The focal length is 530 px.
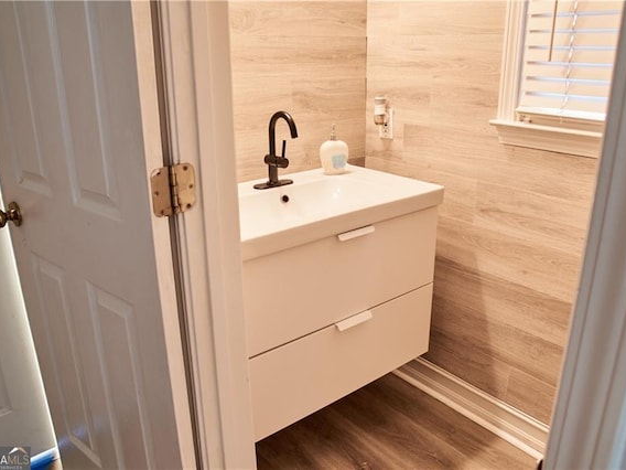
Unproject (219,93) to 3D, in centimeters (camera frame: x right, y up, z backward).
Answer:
(-17, 25, -94)

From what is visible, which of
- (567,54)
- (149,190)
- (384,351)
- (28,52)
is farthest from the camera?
(384,351)

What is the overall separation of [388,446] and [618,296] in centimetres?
158

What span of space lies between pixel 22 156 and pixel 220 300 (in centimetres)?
62

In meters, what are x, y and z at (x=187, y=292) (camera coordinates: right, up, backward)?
(-0.24, -0.11, -1.01)

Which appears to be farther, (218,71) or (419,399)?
(419,399)

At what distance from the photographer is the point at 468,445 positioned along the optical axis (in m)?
1.89

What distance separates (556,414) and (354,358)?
1.20m

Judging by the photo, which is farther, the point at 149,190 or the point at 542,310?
the point at 542,310

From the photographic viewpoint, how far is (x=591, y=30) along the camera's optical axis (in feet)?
4.83

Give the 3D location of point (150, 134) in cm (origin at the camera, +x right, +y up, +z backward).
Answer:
(-27, 17, -89)

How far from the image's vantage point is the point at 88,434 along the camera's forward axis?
1.41 metres

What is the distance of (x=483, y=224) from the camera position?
1.86m

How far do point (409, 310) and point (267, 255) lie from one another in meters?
0.69

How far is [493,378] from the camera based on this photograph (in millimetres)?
1965

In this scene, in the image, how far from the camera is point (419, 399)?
213cm

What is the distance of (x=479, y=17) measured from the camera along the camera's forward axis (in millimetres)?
1718

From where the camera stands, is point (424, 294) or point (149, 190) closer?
point (149, 190)

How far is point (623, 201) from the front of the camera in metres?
0.45

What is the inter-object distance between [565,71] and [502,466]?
1.29m

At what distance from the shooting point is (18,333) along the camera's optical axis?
1.62 meters

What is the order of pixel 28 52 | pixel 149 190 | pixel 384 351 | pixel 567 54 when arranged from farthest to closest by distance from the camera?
pixel 384 351
pixel 567 54
pixel 28 52
pixel 149 190

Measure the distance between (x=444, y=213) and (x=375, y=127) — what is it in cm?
46
